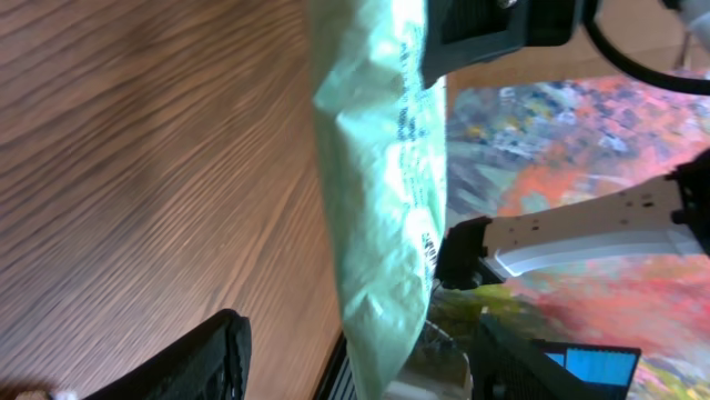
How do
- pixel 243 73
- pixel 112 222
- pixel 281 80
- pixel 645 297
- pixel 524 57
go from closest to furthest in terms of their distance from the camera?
1. pixel 112 222
2. pixel 243 73
3. pixel 281 80
4. pixel 524 57
5. pixel 645 297

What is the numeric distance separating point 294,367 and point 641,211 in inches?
14.43

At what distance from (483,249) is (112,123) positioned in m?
0.39

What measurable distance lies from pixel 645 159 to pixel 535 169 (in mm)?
247

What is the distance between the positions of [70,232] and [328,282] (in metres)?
0.27

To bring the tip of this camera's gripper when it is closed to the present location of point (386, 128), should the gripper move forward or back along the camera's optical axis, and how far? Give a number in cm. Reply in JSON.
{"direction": "back", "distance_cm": 1.9}

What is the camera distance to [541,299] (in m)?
1.38

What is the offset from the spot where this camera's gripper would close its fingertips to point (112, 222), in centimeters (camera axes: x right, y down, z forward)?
(-14.4, -2.1, 11.8)

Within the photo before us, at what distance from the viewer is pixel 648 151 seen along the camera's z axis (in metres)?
0.86

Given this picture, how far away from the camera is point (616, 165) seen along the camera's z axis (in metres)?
0.92

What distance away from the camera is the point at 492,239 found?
0.44 m

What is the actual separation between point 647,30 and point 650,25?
0.01 metres

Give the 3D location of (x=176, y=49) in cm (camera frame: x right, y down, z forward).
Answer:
(-12.2, -10.3, 24.4)

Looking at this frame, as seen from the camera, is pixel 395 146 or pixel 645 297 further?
pixel 645 297

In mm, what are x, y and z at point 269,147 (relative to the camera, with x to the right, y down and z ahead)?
(-79, -49, 327)

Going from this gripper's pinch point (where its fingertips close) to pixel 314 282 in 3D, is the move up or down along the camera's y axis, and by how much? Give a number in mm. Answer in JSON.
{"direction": "down", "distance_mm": 56}

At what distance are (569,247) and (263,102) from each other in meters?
0.33

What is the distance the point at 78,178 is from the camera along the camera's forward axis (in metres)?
0.20

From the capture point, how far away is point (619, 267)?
1.16 meters

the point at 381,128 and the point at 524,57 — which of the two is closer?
the point at 381,128

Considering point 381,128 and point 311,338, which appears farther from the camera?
point 311,338

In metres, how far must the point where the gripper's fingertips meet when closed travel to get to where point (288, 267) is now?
0.27

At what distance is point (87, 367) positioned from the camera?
204 mm

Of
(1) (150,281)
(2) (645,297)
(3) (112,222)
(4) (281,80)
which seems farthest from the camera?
(2) (645,297)

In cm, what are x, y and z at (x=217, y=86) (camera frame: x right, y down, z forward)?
(-10.6, -8.8, 27.5)

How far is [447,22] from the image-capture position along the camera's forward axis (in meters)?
0.11

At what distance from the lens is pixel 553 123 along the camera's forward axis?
91.9 cm
